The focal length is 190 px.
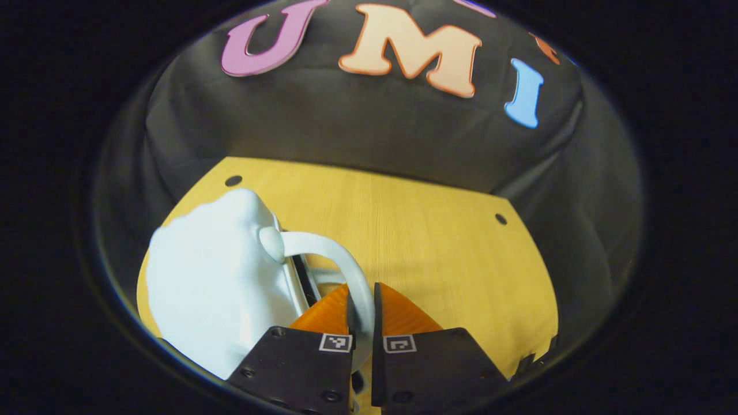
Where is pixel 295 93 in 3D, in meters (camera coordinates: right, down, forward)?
(-0.186, -0.336, 0.344)

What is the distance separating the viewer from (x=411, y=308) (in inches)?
3.95

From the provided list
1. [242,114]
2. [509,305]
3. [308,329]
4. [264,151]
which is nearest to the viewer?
[308,329]

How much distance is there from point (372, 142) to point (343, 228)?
0.278m

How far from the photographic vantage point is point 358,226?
0.401 meters

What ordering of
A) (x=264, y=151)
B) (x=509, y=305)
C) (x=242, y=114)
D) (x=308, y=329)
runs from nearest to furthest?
(x=308, y=329) < (x=509, y=305) < (x=242, y=114) < (x=264, y=151)

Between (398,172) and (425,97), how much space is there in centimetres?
26.9

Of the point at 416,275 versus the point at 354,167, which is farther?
the point at 354,167

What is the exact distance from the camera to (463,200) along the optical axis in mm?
561

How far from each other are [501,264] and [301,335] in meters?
0.498

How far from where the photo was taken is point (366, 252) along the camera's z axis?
0.353 meters

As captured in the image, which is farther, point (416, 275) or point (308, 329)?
point (416, 275)

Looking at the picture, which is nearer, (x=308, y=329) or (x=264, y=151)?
(x=308, y=329)

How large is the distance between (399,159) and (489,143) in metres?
0.304

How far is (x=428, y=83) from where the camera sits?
1.090ft

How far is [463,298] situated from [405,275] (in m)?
0.136

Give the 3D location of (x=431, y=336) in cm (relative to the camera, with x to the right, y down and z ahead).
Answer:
(2.9, 6.6, 6.3)

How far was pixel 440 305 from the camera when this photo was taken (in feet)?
0.926

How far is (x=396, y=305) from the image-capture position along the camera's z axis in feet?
0.342

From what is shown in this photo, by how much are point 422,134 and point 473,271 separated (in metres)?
0.415

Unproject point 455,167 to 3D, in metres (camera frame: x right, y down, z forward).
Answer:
(0.276, -0.159, 0.530)

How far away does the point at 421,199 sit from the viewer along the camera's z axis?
1.698 ft

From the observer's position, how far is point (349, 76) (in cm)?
32.0
